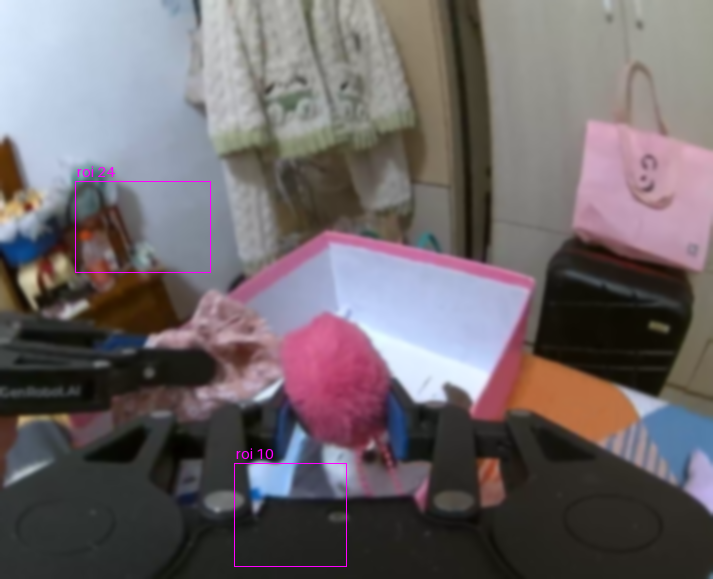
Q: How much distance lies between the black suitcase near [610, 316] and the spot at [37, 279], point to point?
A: Roughly 1438 mm
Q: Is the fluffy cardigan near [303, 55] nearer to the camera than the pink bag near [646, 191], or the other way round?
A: The pink bag
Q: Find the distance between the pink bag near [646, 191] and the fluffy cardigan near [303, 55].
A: Roughly 810 mm
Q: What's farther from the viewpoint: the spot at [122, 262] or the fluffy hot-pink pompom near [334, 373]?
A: The spot at [122, 262]
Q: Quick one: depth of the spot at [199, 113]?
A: Roughly 1269 mm
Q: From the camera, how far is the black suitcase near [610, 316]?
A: Roughly 677 mm
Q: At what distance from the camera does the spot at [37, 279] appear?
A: Roughly 831 mm
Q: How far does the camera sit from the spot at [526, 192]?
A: Roughly 893 mm
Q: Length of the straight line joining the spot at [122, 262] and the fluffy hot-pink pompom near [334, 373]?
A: Roughly 1122 mm
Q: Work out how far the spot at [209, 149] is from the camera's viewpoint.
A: Roughly 1350 mm
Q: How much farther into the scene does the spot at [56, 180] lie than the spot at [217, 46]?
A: Roughly 222 mm
